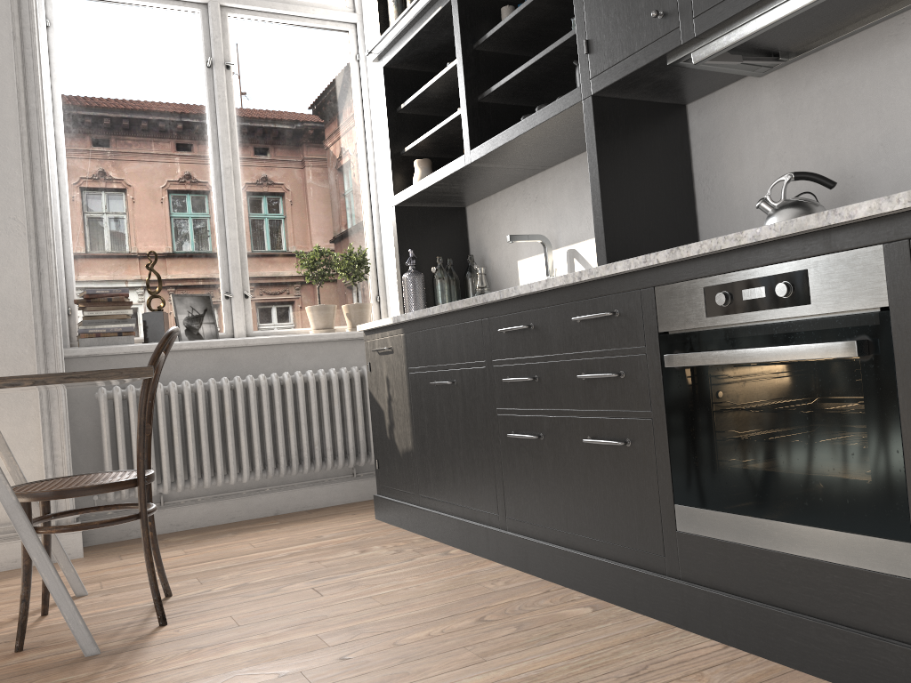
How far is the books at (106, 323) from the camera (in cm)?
395.6
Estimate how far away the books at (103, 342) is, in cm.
393.5
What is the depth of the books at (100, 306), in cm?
395.5
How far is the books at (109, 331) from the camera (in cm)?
393.7
